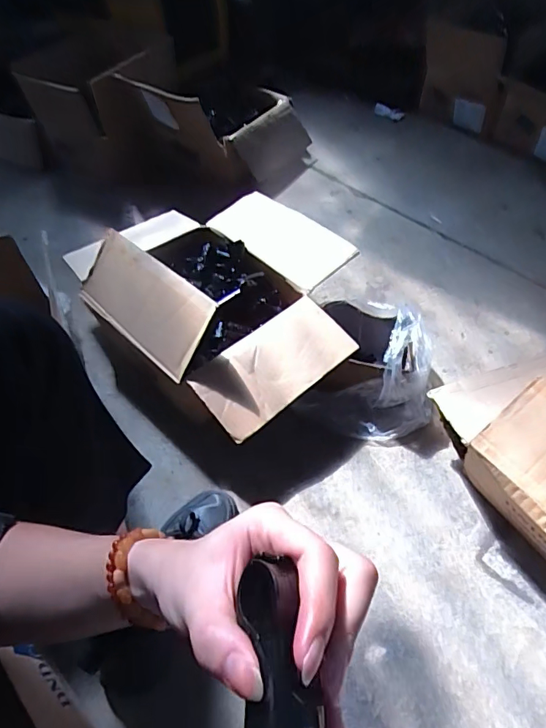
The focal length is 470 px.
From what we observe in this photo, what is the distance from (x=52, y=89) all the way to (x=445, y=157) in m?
1.231

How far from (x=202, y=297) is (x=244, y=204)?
37.7cm

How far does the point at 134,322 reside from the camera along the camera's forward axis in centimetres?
82.9

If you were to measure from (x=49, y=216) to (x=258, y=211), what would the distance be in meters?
0.788

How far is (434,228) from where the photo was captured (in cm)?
116.0

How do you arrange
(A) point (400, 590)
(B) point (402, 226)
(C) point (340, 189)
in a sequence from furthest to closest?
(C) point (340, 189) → (B) point (402, 226) → (A) point (400, 590)

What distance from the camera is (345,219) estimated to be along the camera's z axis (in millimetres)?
1192

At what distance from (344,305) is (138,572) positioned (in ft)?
2.202

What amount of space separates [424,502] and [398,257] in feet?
1.891

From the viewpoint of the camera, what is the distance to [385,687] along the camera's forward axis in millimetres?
570

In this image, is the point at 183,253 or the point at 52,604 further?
the point at 183,253

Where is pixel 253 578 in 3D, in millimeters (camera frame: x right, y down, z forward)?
(-9, 93, 204)

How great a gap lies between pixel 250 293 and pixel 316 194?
56.3 centimetres

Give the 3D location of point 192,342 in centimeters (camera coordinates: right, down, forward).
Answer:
(-12.3, -3.2, 71.6)

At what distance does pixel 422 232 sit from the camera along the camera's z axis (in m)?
1.120

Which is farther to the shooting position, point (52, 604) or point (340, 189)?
point (340, 189)

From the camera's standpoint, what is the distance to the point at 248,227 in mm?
1027

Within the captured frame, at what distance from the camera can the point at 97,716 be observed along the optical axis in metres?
0.576

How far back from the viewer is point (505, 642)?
59.5cm

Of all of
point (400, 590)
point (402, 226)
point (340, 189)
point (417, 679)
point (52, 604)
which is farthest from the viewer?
point (340, 189)

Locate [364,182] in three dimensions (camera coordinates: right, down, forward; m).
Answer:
(0.258, -0.511, 1.324)

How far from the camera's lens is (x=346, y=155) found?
57.41 inches
